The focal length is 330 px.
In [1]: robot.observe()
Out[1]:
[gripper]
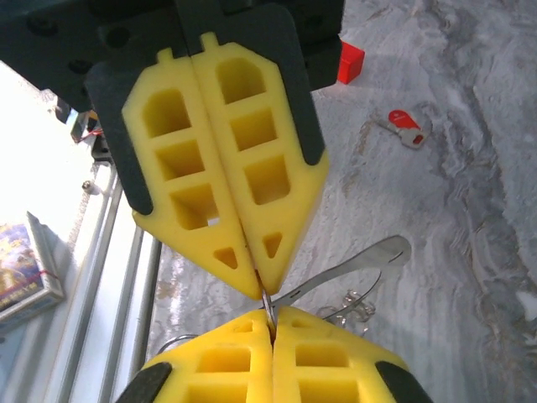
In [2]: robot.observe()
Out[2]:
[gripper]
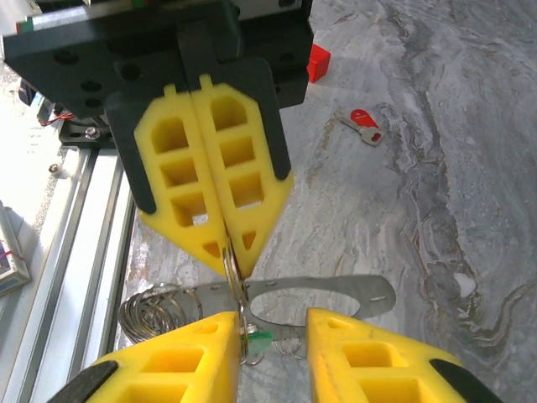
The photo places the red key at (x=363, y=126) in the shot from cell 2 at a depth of 37.0cm.
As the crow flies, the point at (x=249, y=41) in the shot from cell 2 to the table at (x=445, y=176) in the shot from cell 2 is 29.5cm.
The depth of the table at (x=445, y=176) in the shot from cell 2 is 34.5cm.
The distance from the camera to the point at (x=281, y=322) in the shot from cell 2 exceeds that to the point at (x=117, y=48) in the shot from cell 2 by 15.8cm.
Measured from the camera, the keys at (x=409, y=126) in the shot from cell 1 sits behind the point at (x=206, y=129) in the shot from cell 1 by 26.4cm.
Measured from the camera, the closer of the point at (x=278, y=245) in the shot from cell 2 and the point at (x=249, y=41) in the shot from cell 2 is the point at (x=249, y=41) in the shot from cell 2.
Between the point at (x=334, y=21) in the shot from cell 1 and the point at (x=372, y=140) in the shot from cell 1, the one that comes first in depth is the point at (x=334, y=21) in the shot from cell 1.
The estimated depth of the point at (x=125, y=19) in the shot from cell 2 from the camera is 9.9cm.
